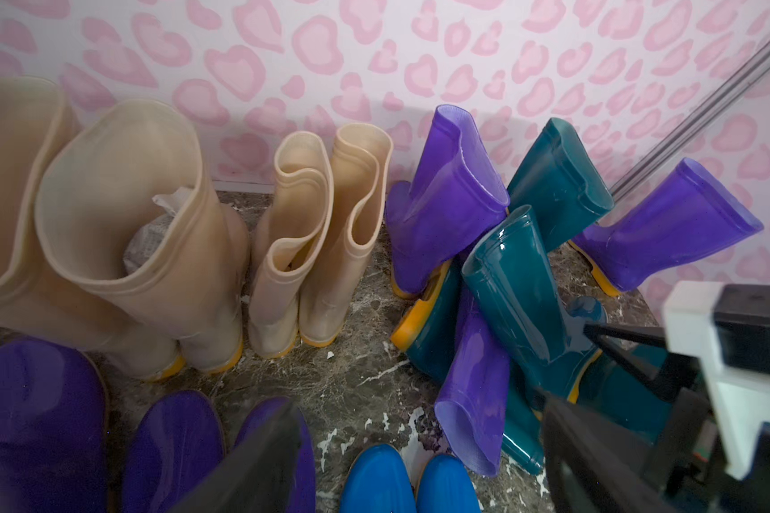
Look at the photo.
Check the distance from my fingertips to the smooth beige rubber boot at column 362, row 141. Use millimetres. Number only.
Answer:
265
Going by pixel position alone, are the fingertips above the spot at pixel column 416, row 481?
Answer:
yes
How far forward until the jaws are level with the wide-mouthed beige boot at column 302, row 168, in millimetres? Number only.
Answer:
209
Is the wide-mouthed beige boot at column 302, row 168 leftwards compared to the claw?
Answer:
yes
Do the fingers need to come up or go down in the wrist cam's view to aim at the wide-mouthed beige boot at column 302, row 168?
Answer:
up
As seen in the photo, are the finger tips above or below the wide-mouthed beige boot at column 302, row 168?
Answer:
below
